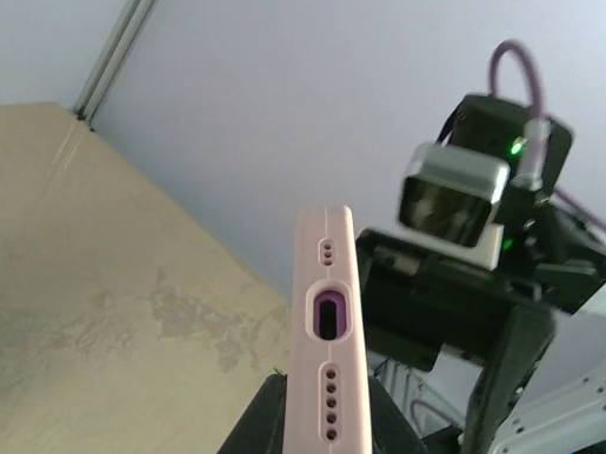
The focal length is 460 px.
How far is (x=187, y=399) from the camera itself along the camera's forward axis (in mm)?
516

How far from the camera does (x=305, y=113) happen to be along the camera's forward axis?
76.1 cm

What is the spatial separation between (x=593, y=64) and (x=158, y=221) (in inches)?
26.84

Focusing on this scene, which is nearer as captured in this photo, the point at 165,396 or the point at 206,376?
the point at 165,396

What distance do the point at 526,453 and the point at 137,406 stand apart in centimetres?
40.6

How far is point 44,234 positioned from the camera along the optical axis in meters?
0.56

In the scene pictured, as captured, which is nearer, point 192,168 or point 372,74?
point 372,74

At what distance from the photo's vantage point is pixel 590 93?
651 mm

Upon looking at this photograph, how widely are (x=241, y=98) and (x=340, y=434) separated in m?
0.77

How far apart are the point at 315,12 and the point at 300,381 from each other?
739 millimetres

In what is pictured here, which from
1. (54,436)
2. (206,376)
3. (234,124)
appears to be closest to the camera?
(54,436)

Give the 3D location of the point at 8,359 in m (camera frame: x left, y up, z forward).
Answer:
(0.272, -0.123, 0.427)

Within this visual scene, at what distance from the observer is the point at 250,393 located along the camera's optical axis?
0.58 m

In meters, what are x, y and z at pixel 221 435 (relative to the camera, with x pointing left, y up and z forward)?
(0.091, -0.233, 0.508)

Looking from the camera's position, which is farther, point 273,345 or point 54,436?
point 273,345

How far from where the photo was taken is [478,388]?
0.644ft

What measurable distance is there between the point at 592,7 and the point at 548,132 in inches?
19.68

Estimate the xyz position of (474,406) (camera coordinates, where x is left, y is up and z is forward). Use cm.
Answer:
(-7.2, -7.6, 18.9)

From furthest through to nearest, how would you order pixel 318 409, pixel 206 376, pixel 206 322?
pixel 206 322 > pixel 206 376 > pixel 318 409

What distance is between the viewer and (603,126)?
65.8 cm

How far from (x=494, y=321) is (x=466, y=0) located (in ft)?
1.94

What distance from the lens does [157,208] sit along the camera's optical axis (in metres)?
0.75

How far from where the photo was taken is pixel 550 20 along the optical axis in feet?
2.10
